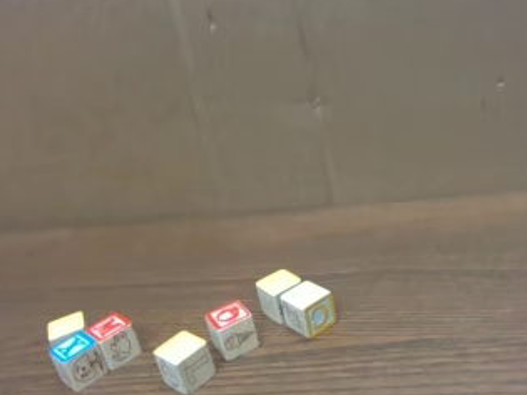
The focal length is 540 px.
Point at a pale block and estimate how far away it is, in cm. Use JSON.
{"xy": [183, 355], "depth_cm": 38.8}
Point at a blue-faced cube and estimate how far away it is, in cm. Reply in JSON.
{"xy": [76, 352], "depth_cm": 41.9}
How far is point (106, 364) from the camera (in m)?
0.435
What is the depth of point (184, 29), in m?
0.602
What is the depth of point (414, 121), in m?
0.578
